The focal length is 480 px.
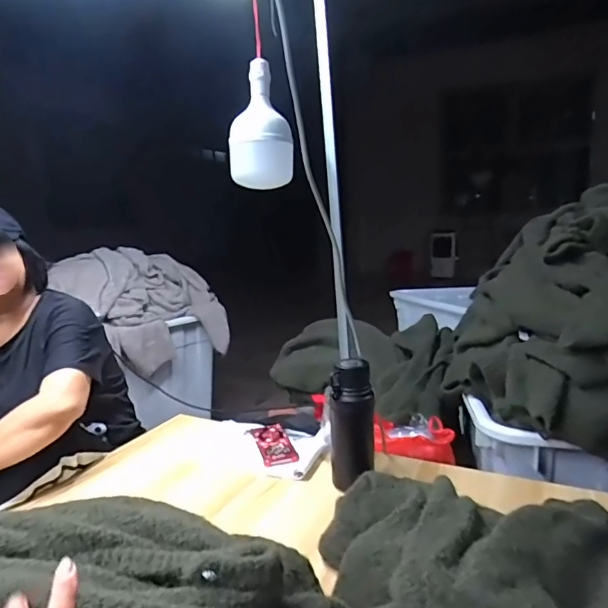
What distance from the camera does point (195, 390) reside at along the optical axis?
7.122 ft

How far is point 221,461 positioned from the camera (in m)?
1.007

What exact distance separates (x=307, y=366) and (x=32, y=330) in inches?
30.01

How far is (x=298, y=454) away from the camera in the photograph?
101.4 cm

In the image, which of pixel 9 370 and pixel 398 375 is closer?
pixel 9 370

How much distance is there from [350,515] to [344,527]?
19 mm

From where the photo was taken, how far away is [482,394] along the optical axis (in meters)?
1.095

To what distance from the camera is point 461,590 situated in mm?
527

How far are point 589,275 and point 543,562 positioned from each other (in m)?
0.602

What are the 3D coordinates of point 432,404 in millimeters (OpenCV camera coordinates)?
(330, 258, 1237)

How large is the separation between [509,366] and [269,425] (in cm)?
54.8

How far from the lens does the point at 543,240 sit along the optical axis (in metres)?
1.129

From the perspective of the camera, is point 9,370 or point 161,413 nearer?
point 9,370

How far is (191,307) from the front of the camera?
2.074 m

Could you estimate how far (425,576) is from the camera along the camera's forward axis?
1.774ft

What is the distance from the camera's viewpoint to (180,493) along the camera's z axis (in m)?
0.917

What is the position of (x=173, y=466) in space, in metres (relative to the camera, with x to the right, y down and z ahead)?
(-0.269, 0.335, 0.995)

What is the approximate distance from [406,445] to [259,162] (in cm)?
71.2

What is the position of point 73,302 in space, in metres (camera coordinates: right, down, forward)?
(-0.518, -0.004, 1.082)

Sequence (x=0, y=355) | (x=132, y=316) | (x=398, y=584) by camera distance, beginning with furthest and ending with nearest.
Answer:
(x=132, y=316) → (x=0, y=355) → (x=398, y=584)

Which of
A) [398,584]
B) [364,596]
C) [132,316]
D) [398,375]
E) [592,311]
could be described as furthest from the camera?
[132,316]

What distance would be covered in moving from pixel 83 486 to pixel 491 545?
2.453ft

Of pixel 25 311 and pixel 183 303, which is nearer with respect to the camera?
pixel 25 311
